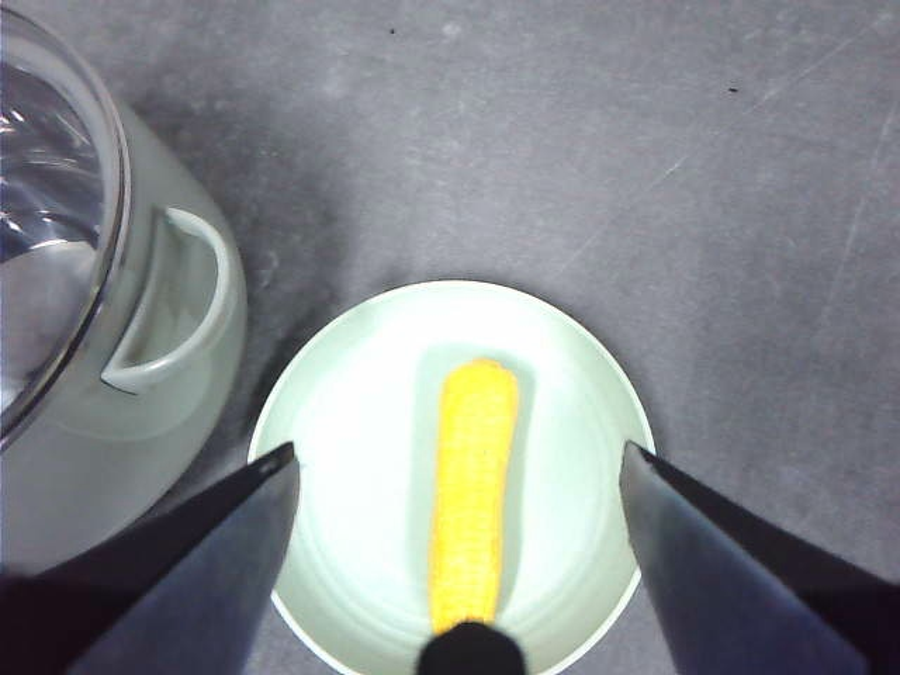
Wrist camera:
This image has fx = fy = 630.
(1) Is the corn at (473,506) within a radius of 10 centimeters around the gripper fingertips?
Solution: no
